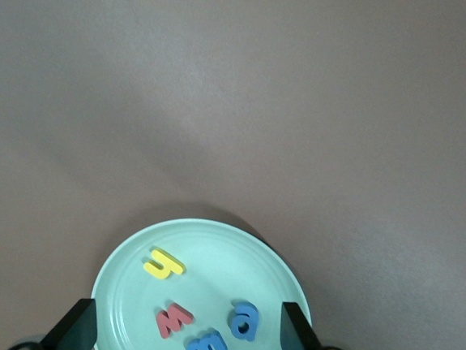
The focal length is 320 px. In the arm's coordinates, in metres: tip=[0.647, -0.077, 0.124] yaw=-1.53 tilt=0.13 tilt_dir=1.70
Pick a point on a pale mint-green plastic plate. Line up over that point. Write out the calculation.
Pale mint-green plastic plate: pixel (233, 268)
Where the gripper would land: (216, 252)
Gap right in the picture ≈ 0.015 m
Gap up in the picture ≈ -0.015 m
Picture right, in the arm's axes = (cos(yaw), sin(yaw)) = (cos(-1.53), sin(-1.53)) = (0.041, -0.999)
Picture up, in the arm's axes = (-sin(yaw), cos(yaw)) = (0.999, 0.041)
Move = gap right · picture right + gap up · picture up = 0.015 · (0.041, -0.999) + (-0.015) · (0.999, 0.041) = (-0.014, -0.016) m
New position = tip + move = (0.647, -0.077) + (-0.014, -0.016) = (0.633, -0.093) m
Distance to move = √((-0.014)² + (-0.016)²) = 0.021 m
Lined up to begin with (within 0.02 m)? 0.021 ≥ 0.02, so no
